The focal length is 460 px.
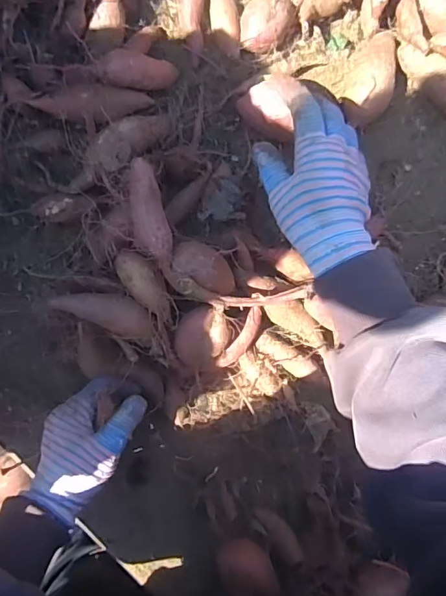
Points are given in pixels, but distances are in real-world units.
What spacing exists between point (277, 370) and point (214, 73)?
31.0 centimetres

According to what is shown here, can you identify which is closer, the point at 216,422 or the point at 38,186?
the point at 38,186

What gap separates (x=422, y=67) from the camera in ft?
1.549

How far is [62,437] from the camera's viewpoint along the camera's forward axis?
1.298 feet

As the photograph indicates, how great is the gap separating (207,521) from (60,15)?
0.511 meters

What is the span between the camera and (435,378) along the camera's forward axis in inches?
11.79

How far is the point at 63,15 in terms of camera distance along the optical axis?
0.403 metres

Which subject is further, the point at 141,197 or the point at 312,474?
the point at 312,474

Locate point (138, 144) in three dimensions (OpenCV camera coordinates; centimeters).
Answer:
(-7.8, -14.1, 42.1)

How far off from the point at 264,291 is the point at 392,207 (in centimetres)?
18.5

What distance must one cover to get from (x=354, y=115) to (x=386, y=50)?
0.069m

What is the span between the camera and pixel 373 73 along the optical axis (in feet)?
1.478

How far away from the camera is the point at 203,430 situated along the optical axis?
485 mm

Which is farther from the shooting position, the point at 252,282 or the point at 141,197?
the point at 252,282

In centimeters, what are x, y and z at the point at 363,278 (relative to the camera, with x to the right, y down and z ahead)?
(9.9, -1.4, 32.3)

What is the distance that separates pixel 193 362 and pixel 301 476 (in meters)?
0.181

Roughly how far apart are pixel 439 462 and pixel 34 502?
1.021ft

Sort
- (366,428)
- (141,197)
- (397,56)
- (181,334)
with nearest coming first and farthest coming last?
1. (366,428)
2. (141,197)
3. (181,334)
4. (397,56)

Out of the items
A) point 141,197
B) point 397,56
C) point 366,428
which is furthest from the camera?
point 397,56

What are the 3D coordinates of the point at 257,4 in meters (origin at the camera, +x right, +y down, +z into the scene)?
(0.033, -0.276, 0.431)

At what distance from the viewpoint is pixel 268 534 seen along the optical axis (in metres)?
0.489

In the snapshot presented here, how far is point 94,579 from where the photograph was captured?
54.2 centimetres

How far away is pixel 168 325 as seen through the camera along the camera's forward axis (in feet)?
1.372
